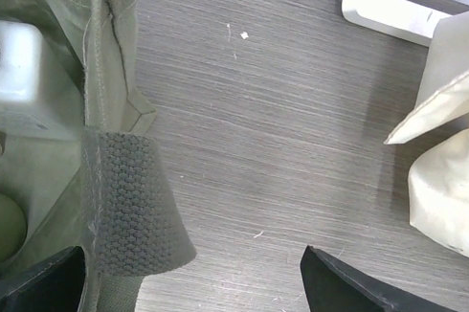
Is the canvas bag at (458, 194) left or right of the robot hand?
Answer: Right.
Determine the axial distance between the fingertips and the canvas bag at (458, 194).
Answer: About 142 millimetres.
